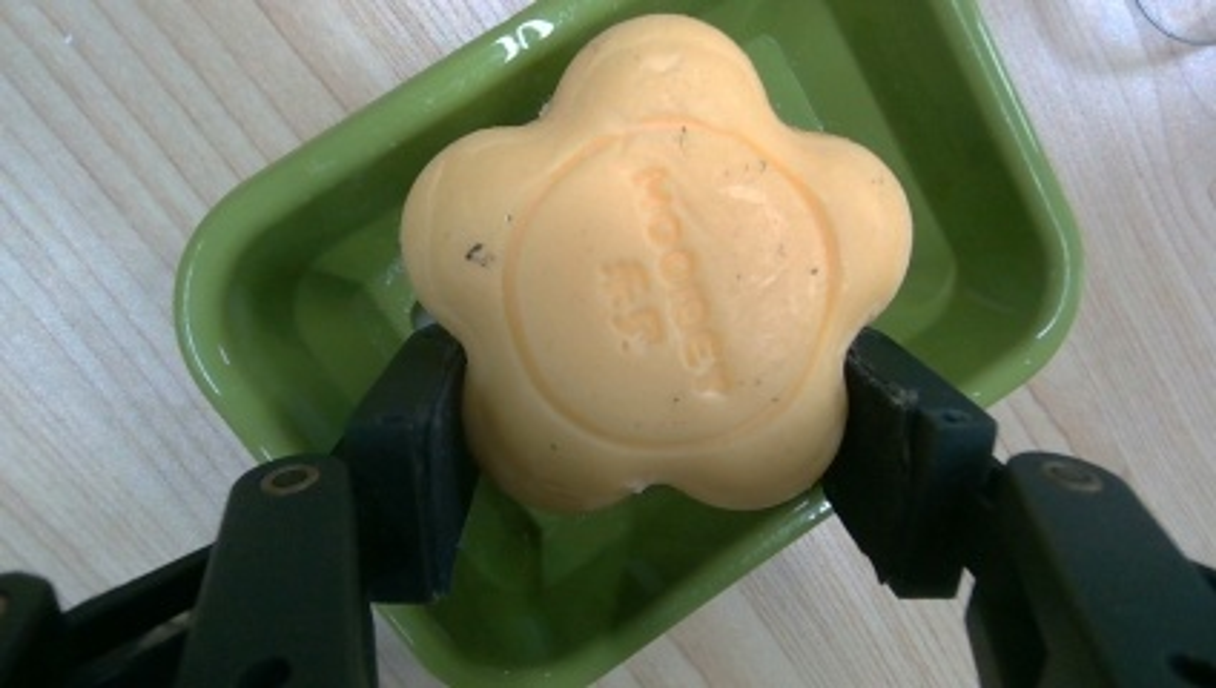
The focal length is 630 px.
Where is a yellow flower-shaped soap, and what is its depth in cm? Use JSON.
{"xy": [661, 259], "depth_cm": 5.5}
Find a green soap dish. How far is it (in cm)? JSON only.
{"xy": [271, 288], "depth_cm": 9.4}
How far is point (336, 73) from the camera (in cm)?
11.3
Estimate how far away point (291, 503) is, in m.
0.06
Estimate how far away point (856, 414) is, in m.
0.07
